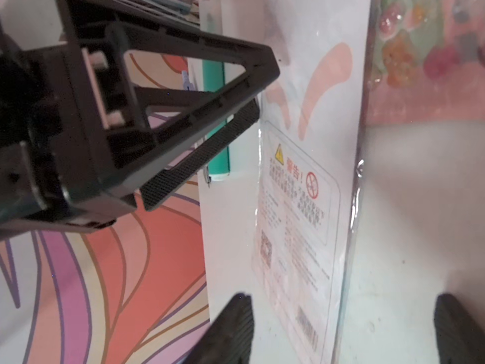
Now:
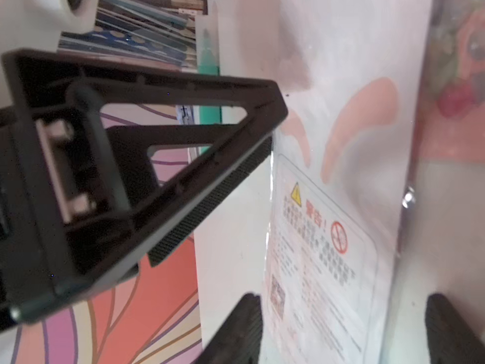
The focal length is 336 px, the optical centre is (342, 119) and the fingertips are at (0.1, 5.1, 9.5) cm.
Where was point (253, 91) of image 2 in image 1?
[251, 52]
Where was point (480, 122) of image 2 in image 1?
[463, 81]
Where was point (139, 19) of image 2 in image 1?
[146, 4]
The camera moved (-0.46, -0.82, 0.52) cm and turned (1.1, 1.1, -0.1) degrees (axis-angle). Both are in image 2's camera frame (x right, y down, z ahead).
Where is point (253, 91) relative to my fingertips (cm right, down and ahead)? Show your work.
Match in image 1: (251, 52)
Lens distortion: small, but non-square pixels can throw off triangulation
Depth ≈ 13.1 cm
Right of the camera = (x − centre x) × depth ÷ focal length = (253 − 342) × 13.1 ÷ 336 = -3.5 cm
Down from the camera = (y − centre y) × depth ÷ focal length = (91 − 119) × 13.1 ÷ 336 = -1.1 cm
Offset = (right, down, depth) − fingertips = (-3.5, -1.1, 13.1) − (0.1, 5.1, 9.5) = (-3.6, -6.2, 3.6) cm
Is that point where the fingertips would close? no
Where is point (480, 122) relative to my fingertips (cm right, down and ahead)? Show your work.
Match in image 1: (463, 81)
Lens distortion: small, but non-square pixels can throw off triangulation
Depth ≈ 8.6 cm
Right of the camera = (x − centre x) × depth ÷ focal length = (480 − 342) × 8.6 ÷ 336 = 3.5 cm
Down from the camera = (y − centre y) × depth ÷ focal length = (122 − 119) × 8.6 ÷ 336 = 0.1 cm
Offset = (right, down, depth) − fingertips = (3.5, 0.1, 8.6) − (0.1, 5.1, 9.5) = (3.4, -5.0, -0.9) cm
Is that point where the fingertips would close? no
